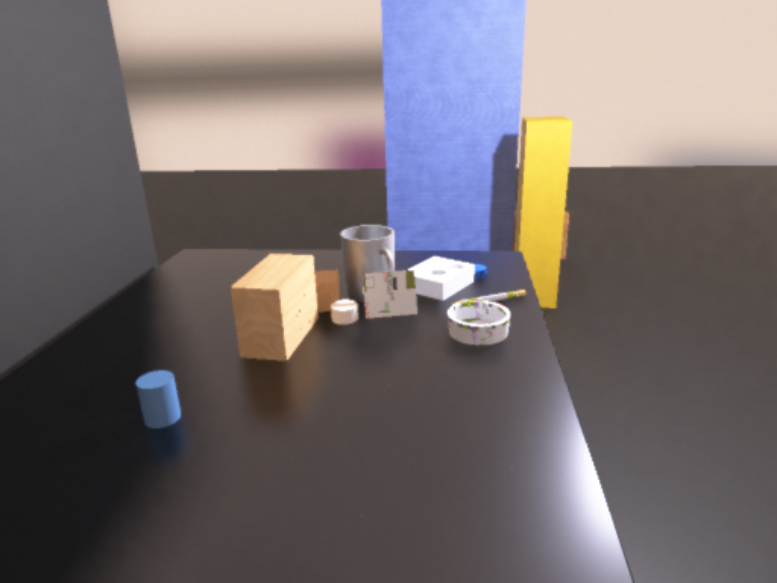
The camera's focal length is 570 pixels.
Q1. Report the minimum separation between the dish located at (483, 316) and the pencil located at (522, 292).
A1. approx. 4.3 cm

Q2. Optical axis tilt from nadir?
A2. approx. 68 deg

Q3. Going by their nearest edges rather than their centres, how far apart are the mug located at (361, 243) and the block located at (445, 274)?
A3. approx. 1.4 cm

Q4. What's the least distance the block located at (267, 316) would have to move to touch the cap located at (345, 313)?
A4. approx. 2.2 cm

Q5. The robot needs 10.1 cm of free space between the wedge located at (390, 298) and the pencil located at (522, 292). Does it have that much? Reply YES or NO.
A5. NO

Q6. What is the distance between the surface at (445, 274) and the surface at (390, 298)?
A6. approx. 13.7 cm

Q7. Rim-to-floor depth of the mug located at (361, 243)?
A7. approx. 10.0 cm

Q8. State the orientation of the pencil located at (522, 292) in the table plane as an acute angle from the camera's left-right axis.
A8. approx. 19 deg

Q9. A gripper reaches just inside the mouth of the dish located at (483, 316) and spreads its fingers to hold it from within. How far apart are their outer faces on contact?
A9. approx. 7.7 cm

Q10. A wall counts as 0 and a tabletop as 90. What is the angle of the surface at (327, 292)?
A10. approx. 1 deg

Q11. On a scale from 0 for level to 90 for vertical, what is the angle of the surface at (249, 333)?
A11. approx. 90 deg

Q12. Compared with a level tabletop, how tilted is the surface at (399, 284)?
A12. approx. 72 deg

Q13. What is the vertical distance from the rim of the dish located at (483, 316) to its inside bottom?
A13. approx. 2.6 cm

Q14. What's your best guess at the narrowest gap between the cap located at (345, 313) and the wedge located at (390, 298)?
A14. approx. 1.2 cm

